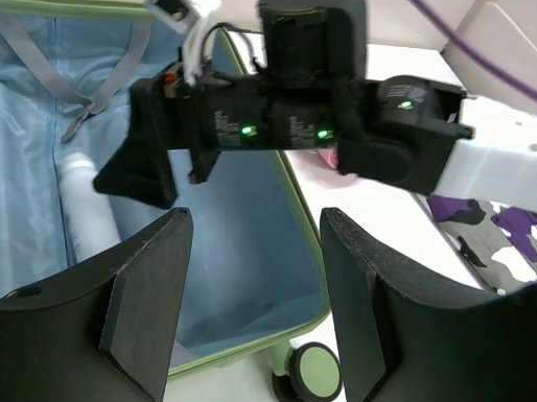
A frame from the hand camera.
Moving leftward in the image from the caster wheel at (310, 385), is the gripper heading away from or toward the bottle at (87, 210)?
Toward.
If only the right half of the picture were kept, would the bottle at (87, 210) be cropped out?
Yes.
